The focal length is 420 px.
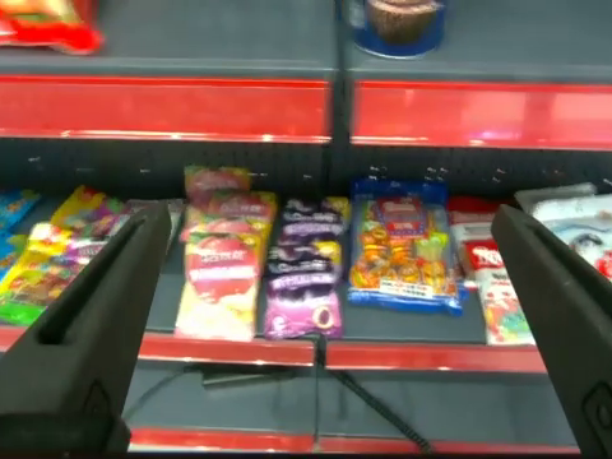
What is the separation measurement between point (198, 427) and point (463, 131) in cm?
83.0

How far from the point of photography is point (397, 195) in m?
0.697

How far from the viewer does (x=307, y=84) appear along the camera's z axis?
0.265 meters

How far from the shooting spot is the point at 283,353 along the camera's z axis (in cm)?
59.0

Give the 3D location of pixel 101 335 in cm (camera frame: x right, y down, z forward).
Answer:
(-4.0, 2.1, 8.1)

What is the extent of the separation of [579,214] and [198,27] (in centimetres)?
63.2

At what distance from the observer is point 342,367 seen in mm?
598

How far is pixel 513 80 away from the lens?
0.859 ft

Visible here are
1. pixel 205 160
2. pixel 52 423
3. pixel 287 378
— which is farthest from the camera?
pixel 287 378

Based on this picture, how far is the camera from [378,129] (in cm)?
27.2

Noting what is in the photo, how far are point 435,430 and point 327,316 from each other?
19.06 inches

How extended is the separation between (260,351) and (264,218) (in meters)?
0.214

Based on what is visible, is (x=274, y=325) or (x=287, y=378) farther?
(x=287, y=378)

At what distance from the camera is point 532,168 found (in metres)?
0.710

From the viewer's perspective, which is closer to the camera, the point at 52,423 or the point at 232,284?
the point at 52,423

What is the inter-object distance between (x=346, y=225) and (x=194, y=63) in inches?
17.37

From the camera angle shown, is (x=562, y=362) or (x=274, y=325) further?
(x=274, y=325)

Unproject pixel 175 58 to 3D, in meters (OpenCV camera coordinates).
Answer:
(-0.086, -0.112, 0.275)

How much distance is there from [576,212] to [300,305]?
1.501ft

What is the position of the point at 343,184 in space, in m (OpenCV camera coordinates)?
(0.063, -0.077, 0.732)

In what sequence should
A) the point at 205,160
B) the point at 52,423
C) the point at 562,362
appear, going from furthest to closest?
1. the point at 205,160
2. the point at 562,362
3. the point at 52,423

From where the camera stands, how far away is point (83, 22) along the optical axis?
0.283 m

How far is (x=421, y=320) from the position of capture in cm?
59.8
